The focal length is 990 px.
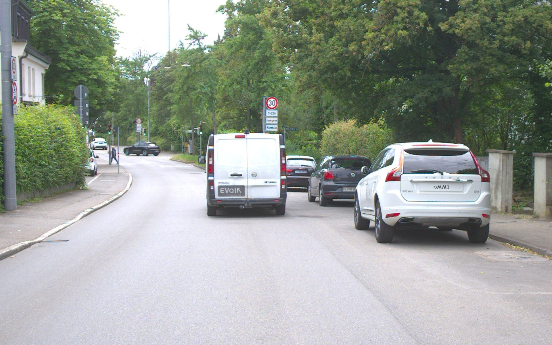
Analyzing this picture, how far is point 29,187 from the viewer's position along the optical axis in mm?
26571

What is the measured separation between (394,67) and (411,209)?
14.2 metres

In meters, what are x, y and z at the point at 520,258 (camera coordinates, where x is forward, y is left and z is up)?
(14.03, -3.51, -1.26)

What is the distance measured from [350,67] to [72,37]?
1338 inches

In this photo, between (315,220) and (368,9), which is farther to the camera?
(368,9)

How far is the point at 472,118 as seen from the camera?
2944cm

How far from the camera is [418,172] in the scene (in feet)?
51.3

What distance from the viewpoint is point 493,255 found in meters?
14.4

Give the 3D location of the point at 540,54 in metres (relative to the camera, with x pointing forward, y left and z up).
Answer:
(26.23, -7.08, 3.04)

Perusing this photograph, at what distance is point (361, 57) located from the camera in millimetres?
27496

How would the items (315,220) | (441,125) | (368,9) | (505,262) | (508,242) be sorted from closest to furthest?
(505,262) → (508,242) → (315,220) → (368,9) → (441,125)

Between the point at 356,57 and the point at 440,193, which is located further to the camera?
the point at 356,57

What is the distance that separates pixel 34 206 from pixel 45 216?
6.09ft

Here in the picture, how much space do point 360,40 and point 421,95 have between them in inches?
90.4

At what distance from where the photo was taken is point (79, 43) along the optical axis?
59.4 metres

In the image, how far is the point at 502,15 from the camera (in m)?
25.0

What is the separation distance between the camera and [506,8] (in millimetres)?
25151

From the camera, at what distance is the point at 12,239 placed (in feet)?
58.3

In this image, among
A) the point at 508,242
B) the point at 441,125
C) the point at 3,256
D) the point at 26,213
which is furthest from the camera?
the point at 441,125

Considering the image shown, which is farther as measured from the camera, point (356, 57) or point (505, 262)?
point (356, 57)

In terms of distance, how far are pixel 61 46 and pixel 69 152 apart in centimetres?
2793

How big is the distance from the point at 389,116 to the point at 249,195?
1200 centimetres

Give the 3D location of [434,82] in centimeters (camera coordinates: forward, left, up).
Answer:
(2747, -447, 239)
